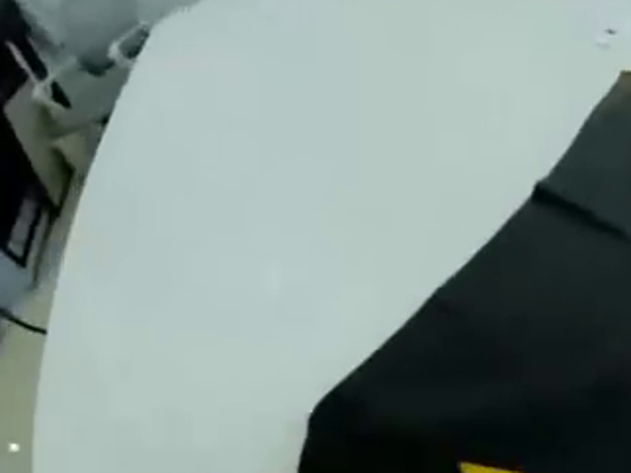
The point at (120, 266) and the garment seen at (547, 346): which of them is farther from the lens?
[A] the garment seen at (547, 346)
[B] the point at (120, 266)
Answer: B
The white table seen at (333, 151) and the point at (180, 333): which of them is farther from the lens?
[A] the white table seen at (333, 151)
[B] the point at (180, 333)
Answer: A
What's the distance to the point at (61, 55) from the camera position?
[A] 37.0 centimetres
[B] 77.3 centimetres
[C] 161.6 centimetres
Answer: C
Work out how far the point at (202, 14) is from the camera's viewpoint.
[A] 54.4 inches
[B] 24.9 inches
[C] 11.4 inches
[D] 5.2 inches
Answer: B
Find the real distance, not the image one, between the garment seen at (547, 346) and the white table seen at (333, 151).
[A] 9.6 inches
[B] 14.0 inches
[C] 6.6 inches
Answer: C
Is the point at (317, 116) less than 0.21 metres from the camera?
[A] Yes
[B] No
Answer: B
